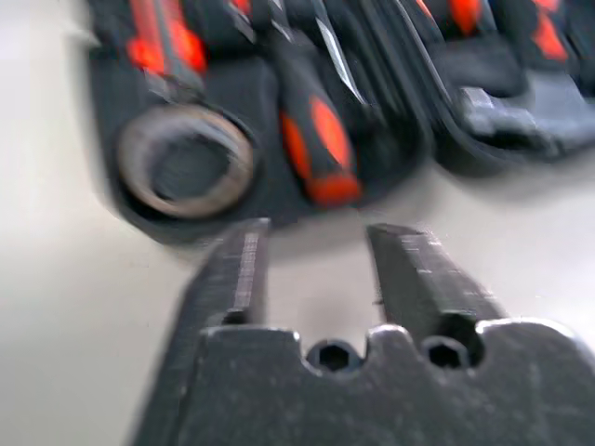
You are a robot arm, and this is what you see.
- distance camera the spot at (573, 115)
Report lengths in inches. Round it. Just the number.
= 6
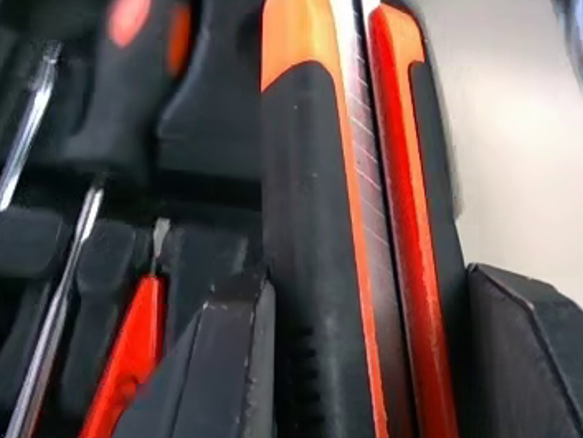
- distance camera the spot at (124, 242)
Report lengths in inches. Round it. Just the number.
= 7
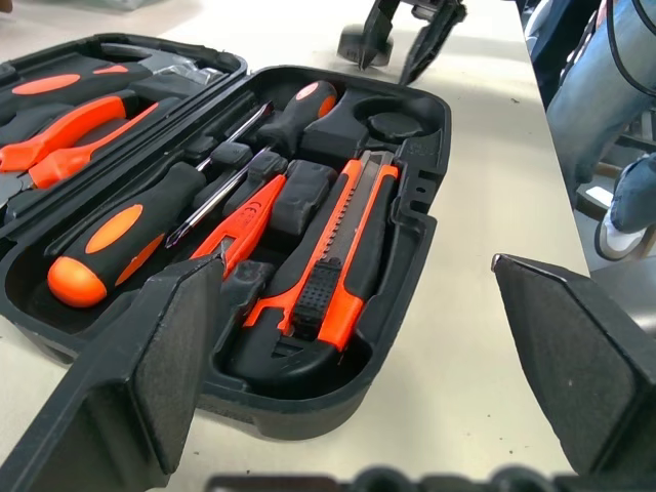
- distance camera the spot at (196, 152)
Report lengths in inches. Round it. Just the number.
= 9
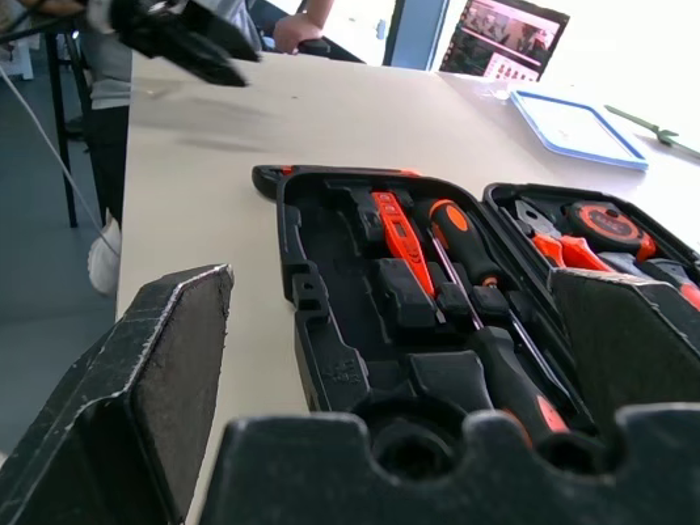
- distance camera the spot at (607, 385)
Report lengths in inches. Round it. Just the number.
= 3
